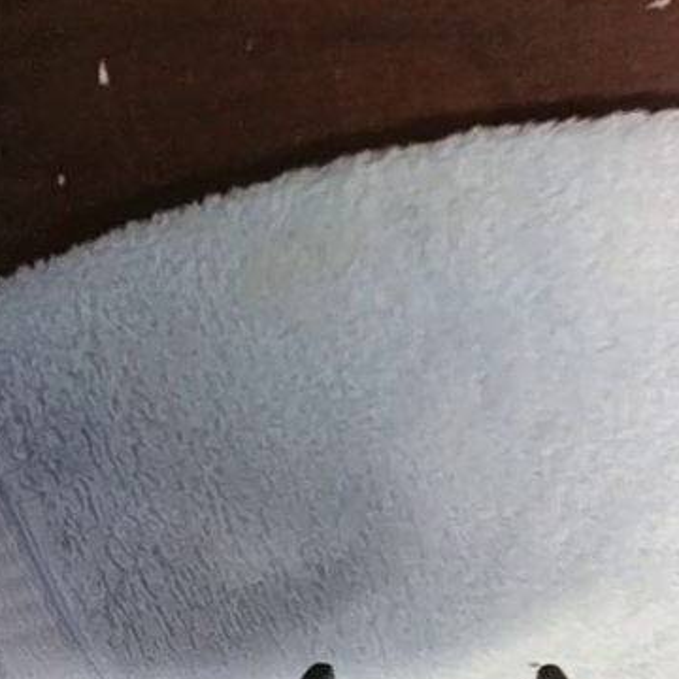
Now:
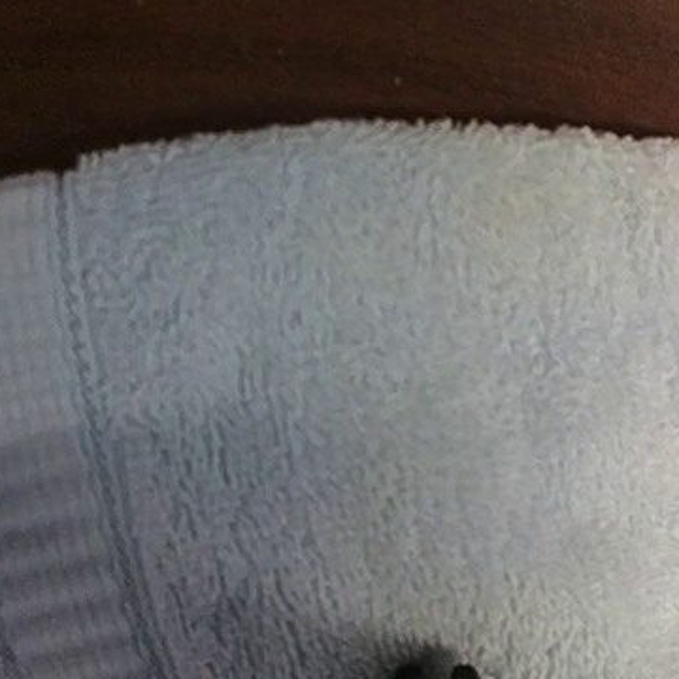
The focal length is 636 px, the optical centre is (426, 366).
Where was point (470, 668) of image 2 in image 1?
on the gripper
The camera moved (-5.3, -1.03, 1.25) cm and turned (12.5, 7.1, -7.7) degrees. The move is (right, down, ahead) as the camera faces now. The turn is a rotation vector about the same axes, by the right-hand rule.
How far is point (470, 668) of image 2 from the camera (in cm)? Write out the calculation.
Match in image 1: it moves with the camera, so can't triangulate
Depth by eye ~ 8.6 cm
